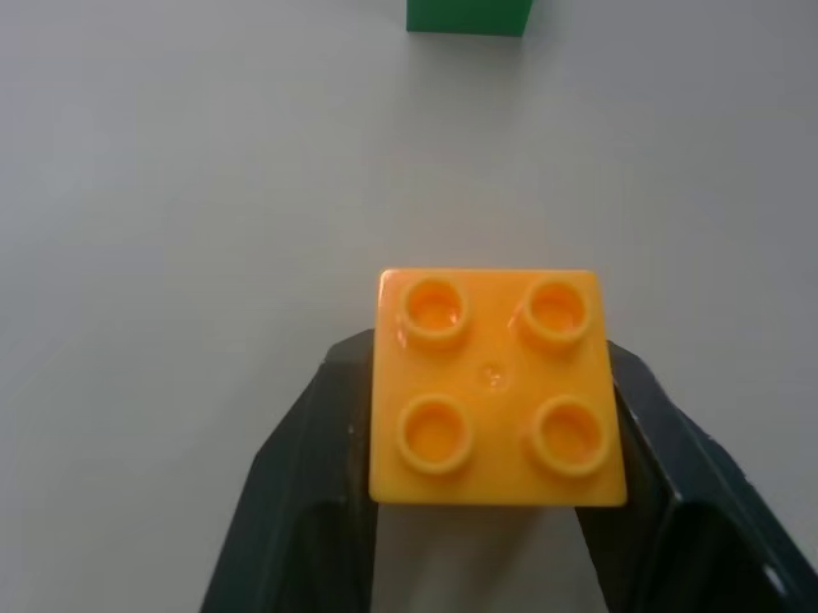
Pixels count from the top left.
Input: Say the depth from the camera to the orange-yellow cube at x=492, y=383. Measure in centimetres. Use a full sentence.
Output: From the viewpoint of this photo, the orange-yellow cube at x=492, y=383 is 7.0 cm away.
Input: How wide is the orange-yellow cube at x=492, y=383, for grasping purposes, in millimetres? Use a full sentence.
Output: From the image, the width of the orange-yellow cube at x=492, y=383 is estimated at 34 mm.
